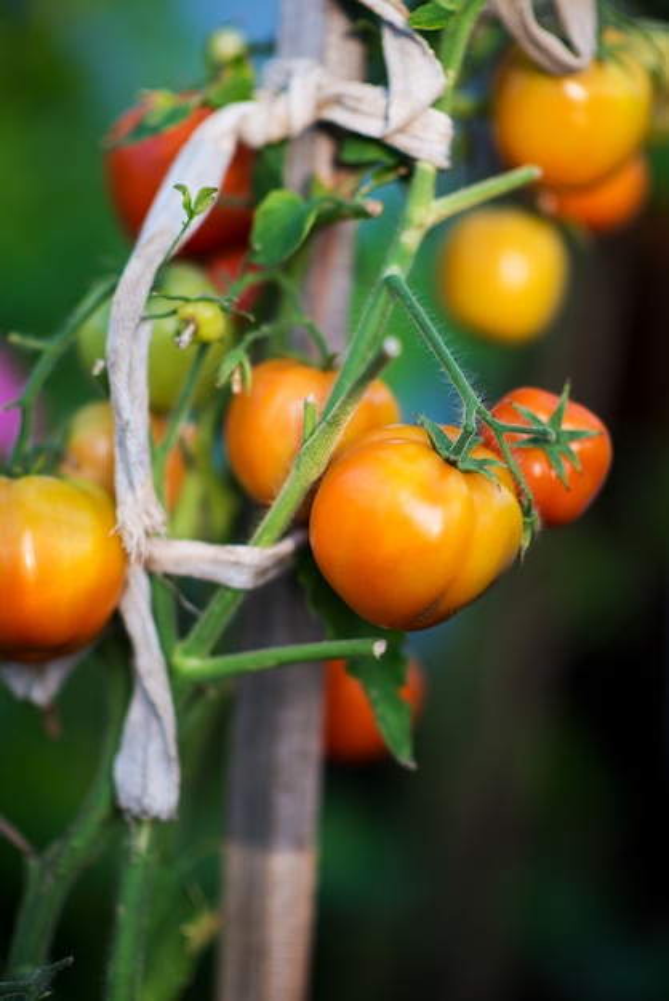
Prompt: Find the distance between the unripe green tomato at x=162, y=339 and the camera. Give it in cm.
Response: approx. 57.8 cm

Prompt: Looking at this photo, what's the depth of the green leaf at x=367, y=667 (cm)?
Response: approx. 55.7 cm

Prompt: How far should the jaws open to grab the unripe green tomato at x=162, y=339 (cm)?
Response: approx. 4.7 cm

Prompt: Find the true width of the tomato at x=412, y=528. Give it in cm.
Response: approx. 5.6 cm

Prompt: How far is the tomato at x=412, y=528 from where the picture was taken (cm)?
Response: approx. 48.4 cm

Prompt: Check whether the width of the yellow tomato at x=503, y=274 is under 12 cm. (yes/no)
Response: yes

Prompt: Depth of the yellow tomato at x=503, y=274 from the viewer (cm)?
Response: approx. 72.1 cm

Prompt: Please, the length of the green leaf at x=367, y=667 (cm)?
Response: approx. 7.3 cm

